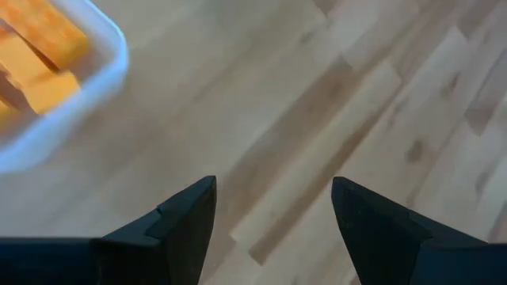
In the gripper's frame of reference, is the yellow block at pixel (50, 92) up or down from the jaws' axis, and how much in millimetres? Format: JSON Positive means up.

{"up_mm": 29}

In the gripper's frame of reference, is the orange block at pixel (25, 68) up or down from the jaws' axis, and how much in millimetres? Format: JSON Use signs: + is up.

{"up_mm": 45}

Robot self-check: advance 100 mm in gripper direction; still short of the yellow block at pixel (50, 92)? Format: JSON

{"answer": false}

